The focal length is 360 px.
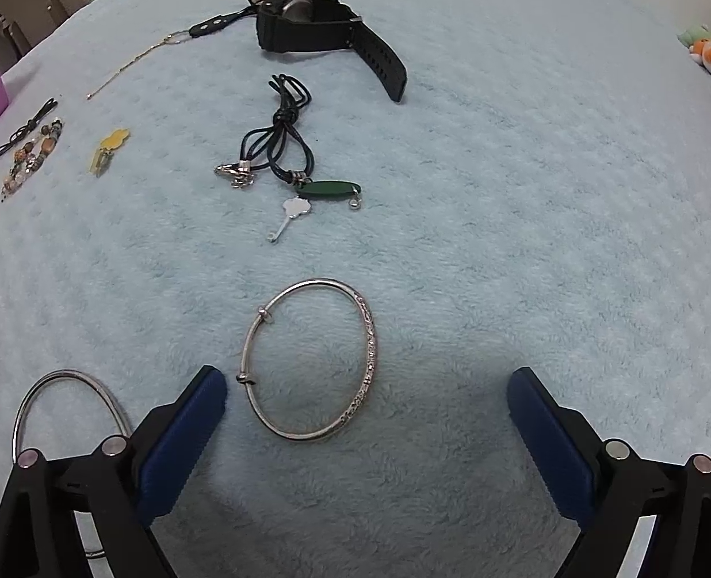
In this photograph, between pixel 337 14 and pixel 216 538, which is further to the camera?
pixel 337 14

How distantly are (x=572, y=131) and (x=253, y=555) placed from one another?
0.825 ft

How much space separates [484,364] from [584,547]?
0.071 meters

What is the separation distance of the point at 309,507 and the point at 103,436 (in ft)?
0.244

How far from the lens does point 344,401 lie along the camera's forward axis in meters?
0.102

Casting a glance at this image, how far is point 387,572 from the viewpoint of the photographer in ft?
0.252

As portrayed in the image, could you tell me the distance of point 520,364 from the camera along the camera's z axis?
4.21 inches

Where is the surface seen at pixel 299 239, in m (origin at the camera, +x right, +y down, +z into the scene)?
(-0.021, -0.018, 0.128)

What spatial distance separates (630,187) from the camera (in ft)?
0.490

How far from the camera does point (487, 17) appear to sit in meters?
0.256

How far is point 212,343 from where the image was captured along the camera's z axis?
4.29 inches

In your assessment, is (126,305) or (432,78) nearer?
(126,305)

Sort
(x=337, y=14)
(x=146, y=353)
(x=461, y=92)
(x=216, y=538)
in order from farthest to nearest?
(x=337, y=14)
(x=461, y=92)
(x=146, y=353)
(x=216, y=538)

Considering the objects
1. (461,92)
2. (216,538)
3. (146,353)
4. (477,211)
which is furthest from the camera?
(461,92)

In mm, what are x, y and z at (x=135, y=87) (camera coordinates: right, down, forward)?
(-163, -147, 191)

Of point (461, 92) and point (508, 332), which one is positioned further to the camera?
point (461, 92)

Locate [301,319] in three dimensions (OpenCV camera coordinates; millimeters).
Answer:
(-17, 10, 114)

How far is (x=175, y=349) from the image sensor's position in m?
0.107

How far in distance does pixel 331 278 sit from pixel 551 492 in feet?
0.314

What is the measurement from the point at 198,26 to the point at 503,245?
31.8cm

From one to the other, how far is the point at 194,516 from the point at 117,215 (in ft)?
0.424

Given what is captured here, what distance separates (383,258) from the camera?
4.91 inches

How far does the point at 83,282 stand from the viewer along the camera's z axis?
11.8cm
